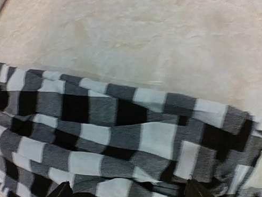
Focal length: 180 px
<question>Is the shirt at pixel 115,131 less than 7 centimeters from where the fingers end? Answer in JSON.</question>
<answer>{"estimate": false}</answer>
